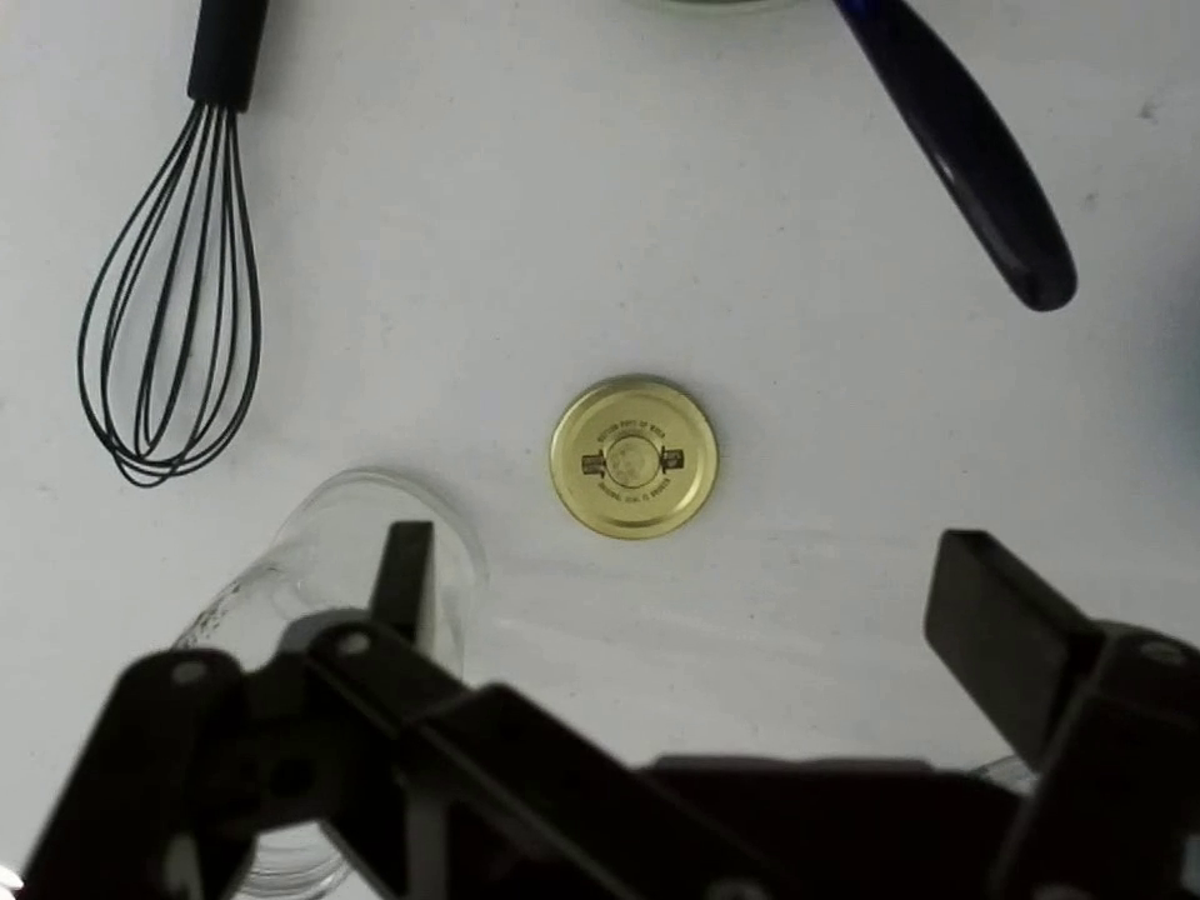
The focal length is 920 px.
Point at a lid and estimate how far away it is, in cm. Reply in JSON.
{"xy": [633, 459], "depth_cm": 36.6}
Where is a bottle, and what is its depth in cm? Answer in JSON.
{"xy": [333, 539], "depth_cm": 36.1}
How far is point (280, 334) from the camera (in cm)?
37.2
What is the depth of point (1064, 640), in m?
0.125
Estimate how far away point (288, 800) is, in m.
0.113
